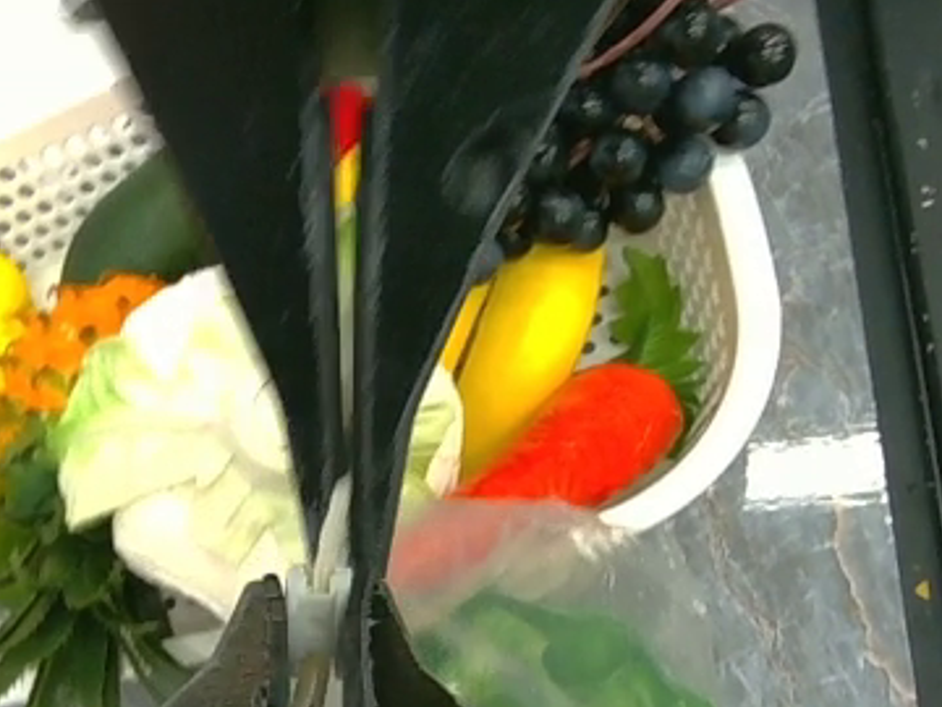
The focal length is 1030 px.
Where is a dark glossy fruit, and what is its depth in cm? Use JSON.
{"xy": [765, 56], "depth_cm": 30.0}
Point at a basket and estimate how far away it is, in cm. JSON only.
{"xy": [37, 174], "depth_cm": 44.9}
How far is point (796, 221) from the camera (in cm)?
39.9
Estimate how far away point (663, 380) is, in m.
0.338
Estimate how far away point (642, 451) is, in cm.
32.4
